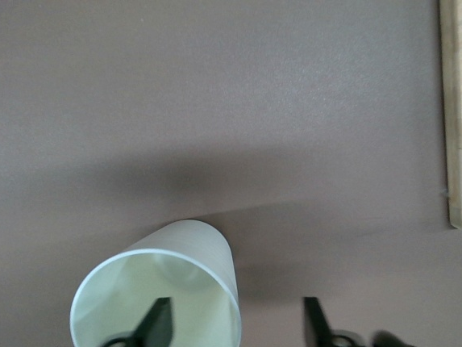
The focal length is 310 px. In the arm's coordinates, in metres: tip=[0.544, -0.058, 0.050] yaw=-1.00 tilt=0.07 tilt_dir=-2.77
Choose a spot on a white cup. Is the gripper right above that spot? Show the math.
White cup: pixel (104, 306)
Where the gripper would land: (235, 308)
Gap right in the picture ≈ -0.064 m
Gap up in the picture ≈ 0.008 m
Picture right, in the arm's axes = (cos(yaw), sin(yaw)) = (cos(-1.00), sin(-1.00)) = (0.540, -0.841)
Picture up, in the arm's axes = (-sin(yaw), cos(yaw)) = (0.841, 0.540)
Move = gap right · picture right + gap up · picture up = -0.064 · (0.540, -0.841) + 0.008 · (0.841, 0.540) = (-0.028, 0.058) m
Goal = tip + move = (0.544, -0.058) + (-0.028, 0.058) = (0.516, 0.000) m
Distance to move = √((-0.028)² + 0.058²) = 0.064 m
Lined up (within 0.02 m)? 0.064 ≥ 0.02, so no
